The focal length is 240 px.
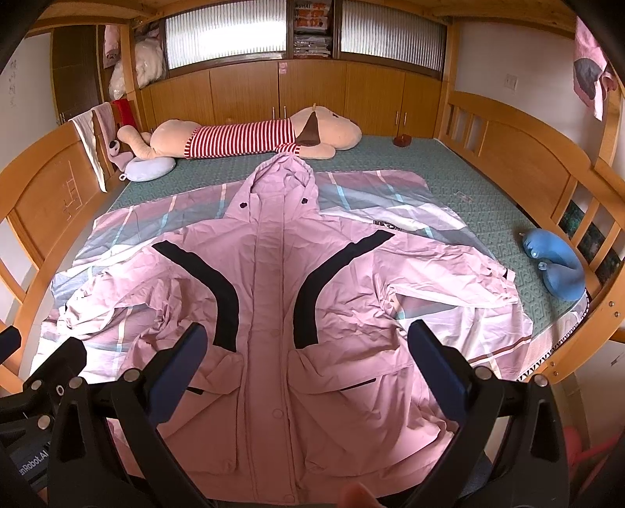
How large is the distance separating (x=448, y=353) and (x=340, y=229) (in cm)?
56.4

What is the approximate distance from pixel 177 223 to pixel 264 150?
58.9 centimetres

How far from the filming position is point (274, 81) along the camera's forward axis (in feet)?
3.518

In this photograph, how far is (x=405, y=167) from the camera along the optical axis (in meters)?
1.032

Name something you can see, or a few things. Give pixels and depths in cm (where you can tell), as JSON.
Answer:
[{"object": "pale blue neck pillow", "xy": [149, 170], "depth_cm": 89.1}, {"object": "chest", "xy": [274, 305], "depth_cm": 46.3}, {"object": "green patterned mattress cover", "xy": [461, 184], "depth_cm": 94.8}, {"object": "dark blue neck pillow", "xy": [555, 266]}, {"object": "red-and-white striped shirt", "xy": [242, 137], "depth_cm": 101.3}]

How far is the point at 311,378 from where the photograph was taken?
1.086 feet

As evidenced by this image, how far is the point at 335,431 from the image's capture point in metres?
0.274

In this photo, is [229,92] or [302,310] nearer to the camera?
[302,310]

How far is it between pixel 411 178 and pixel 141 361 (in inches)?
41.79

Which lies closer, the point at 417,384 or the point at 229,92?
the point at 417,384

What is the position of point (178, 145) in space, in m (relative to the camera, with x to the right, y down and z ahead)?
(-0.632, -0.522, 0.938)

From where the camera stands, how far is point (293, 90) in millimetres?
1124

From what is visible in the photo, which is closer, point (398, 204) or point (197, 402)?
point (197, 402)

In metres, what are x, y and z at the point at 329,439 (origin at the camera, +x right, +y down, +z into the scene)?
(0.028, 0.271, 0.273)

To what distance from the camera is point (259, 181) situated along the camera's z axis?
2.469ft

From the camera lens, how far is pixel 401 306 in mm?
480

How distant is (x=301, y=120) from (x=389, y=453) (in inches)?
47.29

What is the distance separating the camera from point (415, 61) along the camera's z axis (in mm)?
1040
